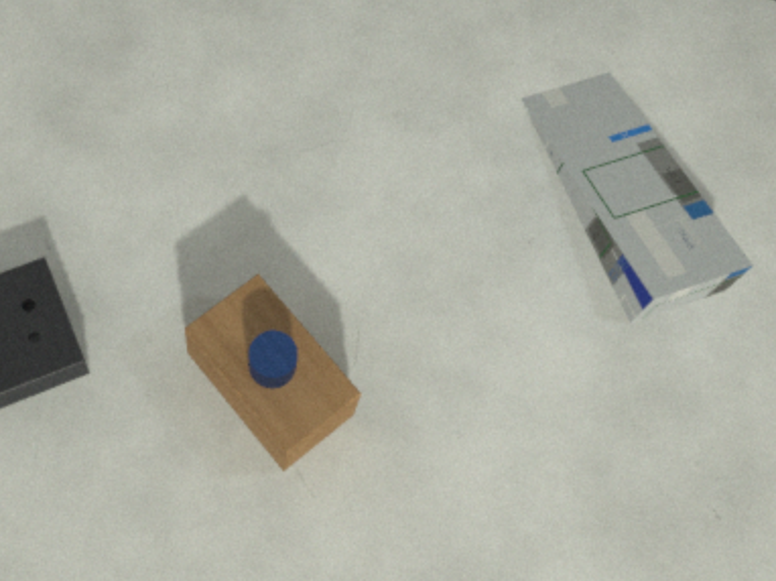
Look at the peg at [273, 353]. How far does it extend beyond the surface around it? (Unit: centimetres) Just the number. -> 1.6
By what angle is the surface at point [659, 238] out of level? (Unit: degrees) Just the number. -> 14
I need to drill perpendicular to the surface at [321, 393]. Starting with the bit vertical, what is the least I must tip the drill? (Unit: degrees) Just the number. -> 0
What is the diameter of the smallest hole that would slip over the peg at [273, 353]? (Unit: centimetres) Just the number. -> 2.0
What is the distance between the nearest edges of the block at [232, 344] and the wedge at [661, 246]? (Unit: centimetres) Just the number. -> 13.6
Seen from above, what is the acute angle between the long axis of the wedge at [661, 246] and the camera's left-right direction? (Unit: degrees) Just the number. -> 69
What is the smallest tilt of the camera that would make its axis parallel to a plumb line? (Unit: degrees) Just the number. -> 22
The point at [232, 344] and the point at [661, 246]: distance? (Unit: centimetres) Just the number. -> 19.8
